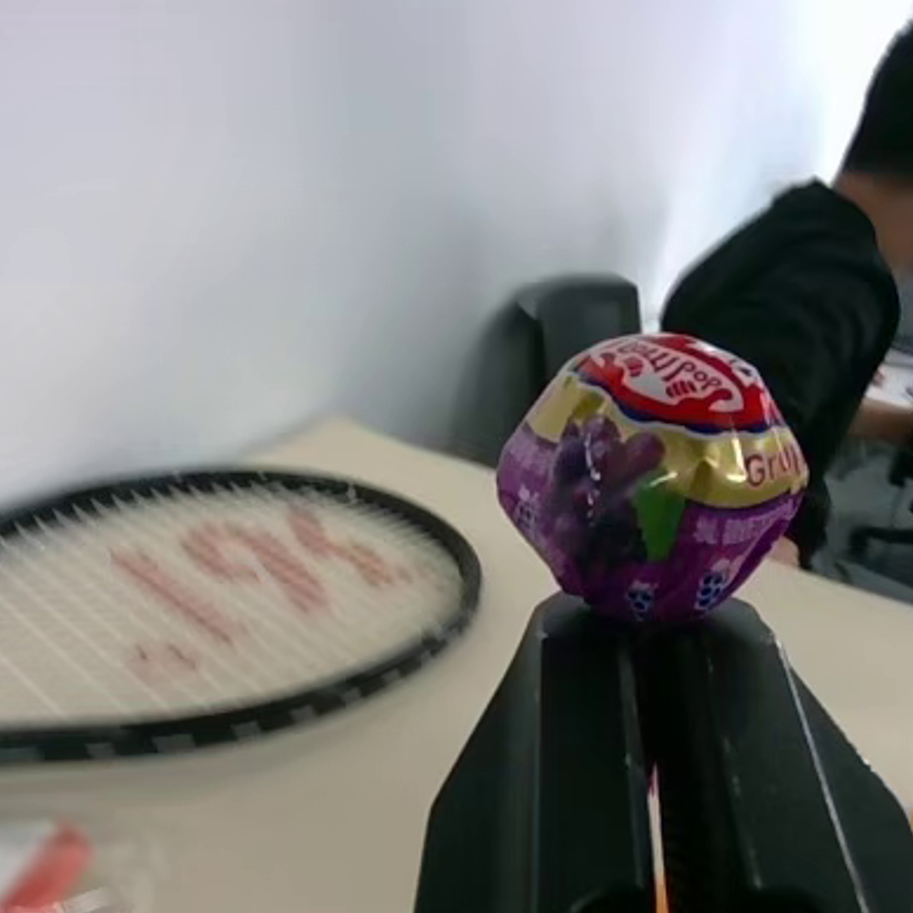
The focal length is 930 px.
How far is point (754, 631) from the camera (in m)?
0.08
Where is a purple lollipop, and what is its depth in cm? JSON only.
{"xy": [655, 476], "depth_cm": 7.9}
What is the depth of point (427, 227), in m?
0.83
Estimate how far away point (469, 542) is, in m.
0.64
